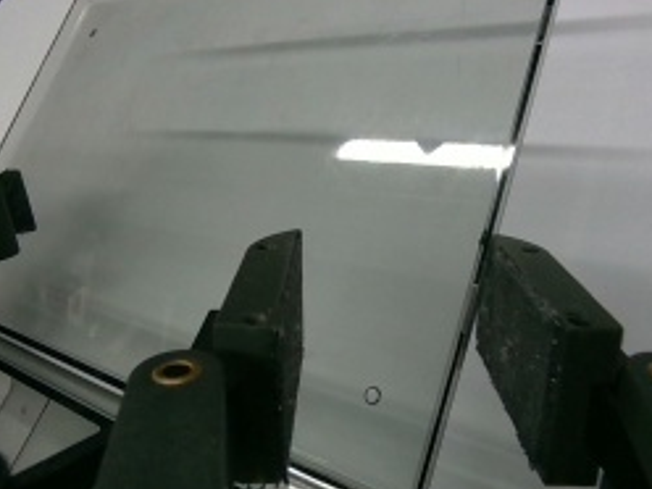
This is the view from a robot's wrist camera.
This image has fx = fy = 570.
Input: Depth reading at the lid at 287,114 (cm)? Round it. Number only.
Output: 21
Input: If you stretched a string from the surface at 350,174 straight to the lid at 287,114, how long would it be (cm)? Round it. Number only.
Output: 5
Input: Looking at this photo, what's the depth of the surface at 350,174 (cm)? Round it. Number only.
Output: 18
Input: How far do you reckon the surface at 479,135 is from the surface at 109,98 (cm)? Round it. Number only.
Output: 20
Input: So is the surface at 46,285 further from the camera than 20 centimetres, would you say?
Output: Yes.
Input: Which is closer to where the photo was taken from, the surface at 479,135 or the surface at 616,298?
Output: surface at 616,298
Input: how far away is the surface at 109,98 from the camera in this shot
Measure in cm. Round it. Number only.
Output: 29
